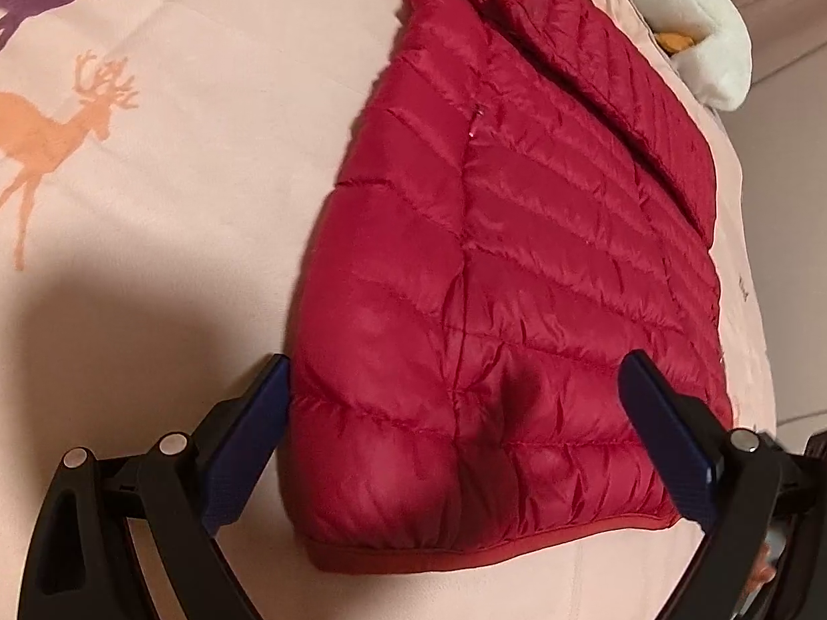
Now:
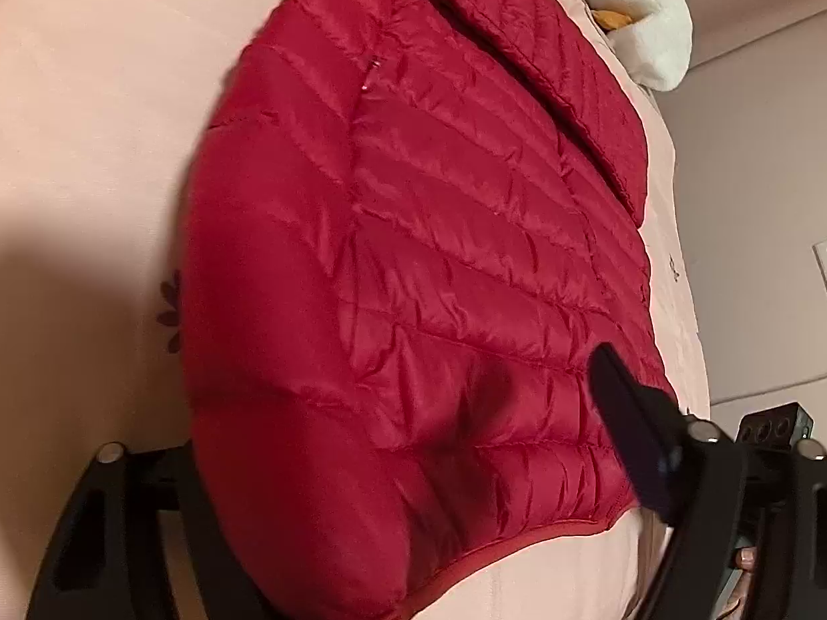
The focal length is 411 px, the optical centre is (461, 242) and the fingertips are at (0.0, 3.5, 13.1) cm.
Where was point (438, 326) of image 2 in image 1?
[541, 343]
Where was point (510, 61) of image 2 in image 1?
[589, 100]
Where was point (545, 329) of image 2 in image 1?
[629, 344]
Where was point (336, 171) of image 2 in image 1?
[448, 217]
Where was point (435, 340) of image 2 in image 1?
[538, 353]
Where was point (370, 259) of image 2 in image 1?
[480, 290]
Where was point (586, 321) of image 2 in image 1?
[664, 337]
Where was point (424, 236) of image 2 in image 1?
[530, 264]
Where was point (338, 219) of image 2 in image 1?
[450, 260]
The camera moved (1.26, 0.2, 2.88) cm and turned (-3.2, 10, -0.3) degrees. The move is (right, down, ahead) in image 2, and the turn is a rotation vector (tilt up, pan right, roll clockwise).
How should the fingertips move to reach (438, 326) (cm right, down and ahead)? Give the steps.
Same point in image 1: (541, 343)
Lens distortion: too large to triangulate
Depth by eye ≈ 12.9 cm
Right of the camera = (x − centre x) × depth ÷ focal length = (438 − 461) × 12.9 ÷ 411 = -0.7 cm
Down from the camera = (y − centre y) × depth ÷ focal length = (326 − 242) × 12.9 ÷ 411 = 2.6 cm
Offset = (right, down, depth) − fingertips = (-0.7, 2.6, 12.9) − (0.0, 3.5, 13.1) = (-0.7, -0.9, -0.2) cm
Between the fingers? yes
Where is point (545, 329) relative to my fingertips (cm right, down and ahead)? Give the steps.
Same point in image 1: (629, 344)
Lens distortion: too large to triangulate
Depth by eye ≈ 16.9 cm
Right of the camera ≈ 3.6 cm
Down from the camera ≈ 3.7 cm
Offset = (right, down, depth) − fingertips = (3.6, 3.7, 16.9) − (0.0, 3.5, 13.1) = (3.6, 0.2, 3.8) cm
Between the fingers? no
